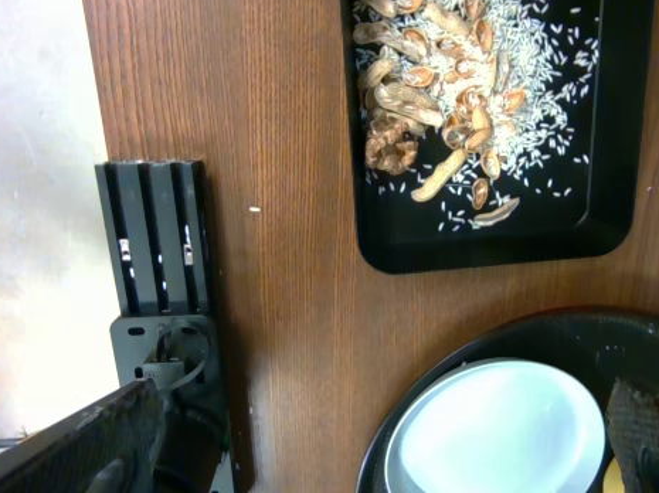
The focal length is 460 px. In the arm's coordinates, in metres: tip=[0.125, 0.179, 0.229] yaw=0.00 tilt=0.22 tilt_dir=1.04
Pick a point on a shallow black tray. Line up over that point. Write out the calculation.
Shallow black tray: at (556, 228)
Spot straight below the gripper: (349, 199)
Error right in the picture: about 0.156 m
Error up in the picture: about -0.024 m
Picture right, in the arm's axes = (cos(yaw), sin(yaw)) = (cos(0.00), sin(0.00)) = (1.000, 0.000)
Picture up, in the arm's axes = (-sin(yaw), cos(yaw)) = (0.000, 1.000)
Move = error right * picture right + error up * picture up = 0.156 * (1.000, 0.000) + (-0.024) * (0.000, 1.000) = (0.156, -0.024) m
Goal = tip + move = (0.125, 0.179) + (0.156, -0.024) = (0.281, 0.155) m
Length of the move = sqrt(0.156^2 + (-0.024)^2) = 0.158 m
Lined up before moving (within 0.02 m)? 0.158 >= 0.02, so no
